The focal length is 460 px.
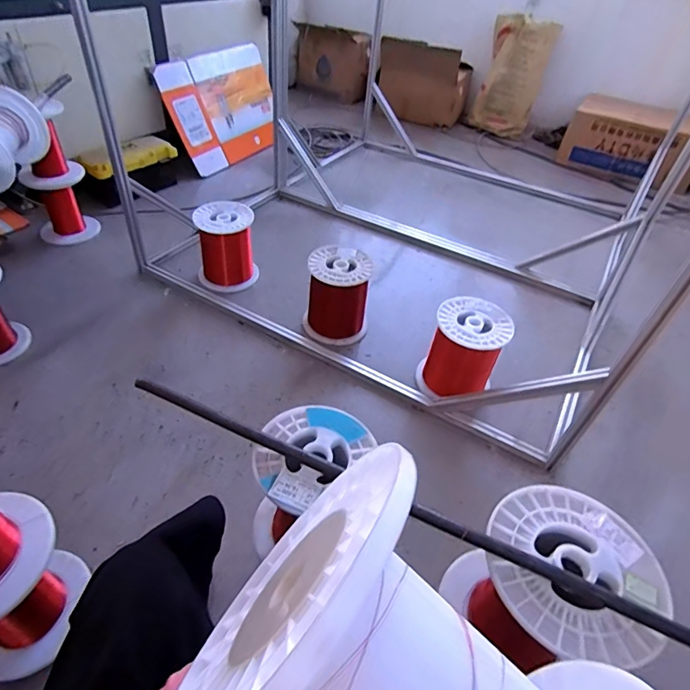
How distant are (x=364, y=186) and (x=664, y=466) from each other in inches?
65.85

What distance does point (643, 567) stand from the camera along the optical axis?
0.547 metres

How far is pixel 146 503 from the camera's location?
3.240 ft

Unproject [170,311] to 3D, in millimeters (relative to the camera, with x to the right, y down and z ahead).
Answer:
(-583, -109, 1491)

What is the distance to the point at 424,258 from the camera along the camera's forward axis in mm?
1801

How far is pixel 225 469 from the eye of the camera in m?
1.062

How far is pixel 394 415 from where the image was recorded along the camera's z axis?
49.48 inches

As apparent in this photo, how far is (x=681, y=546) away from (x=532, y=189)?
5.983 ft

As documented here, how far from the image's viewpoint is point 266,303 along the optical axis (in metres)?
1.531

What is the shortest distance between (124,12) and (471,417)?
1968 mm

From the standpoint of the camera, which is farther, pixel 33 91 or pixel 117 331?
pixel 33 91

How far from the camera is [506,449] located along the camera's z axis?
118.3 cm

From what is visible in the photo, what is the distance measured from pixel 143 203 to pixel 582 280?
1.697 m

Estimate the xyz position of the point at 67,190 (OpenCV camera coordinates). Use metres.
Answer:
(-1.019, -0.567, 1.628)

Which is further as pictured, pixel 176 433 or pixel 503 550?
pixel 176 433

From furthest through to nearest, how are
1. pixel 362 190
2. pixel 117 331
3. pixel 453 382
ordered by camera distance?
1. pixel 362 190
2. pixel 117 331
3. pixel 453 382

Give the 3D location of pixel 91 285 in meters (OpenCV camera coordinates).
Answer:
(-0.856, -0.199, 1.498)

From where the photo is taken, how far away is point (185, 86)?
81.13 inches

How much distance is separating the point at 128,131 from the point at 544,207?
204.7cm

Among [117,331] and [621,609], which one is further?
[117,331]

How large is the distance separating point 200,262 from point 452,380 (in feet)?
3.214

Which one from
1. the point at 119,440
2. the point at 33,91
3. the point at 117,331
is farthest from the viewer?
the point at 33,91

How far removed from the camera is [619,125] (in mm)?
2387
